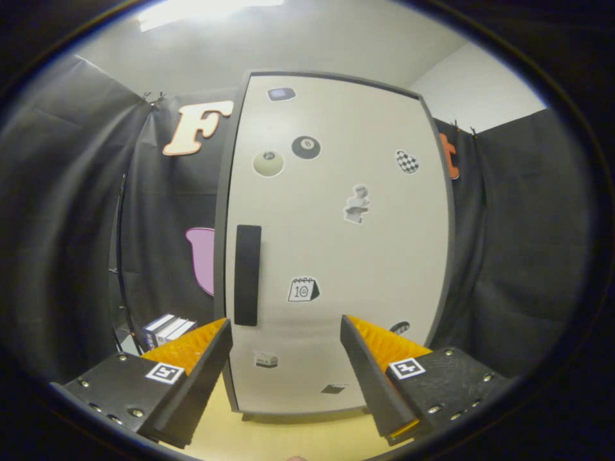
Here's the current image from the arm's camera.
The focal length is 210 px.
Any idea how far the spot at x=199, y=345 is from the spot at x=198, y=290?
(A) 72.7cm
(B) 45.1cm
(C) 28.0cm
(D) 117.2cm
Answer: A
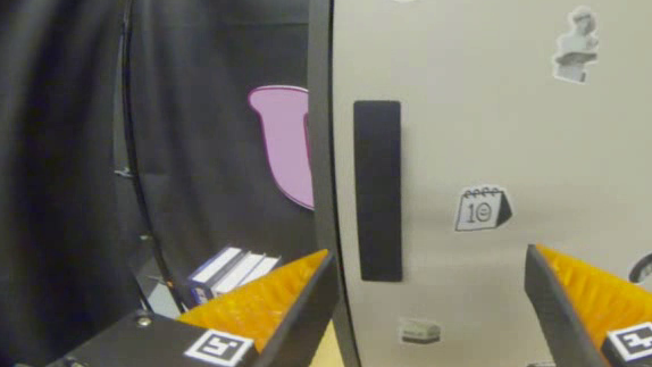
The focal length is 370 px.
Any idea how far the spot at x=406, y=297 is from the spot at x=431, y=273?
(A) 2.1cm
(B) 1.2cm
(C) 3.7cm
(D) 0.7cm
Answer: C
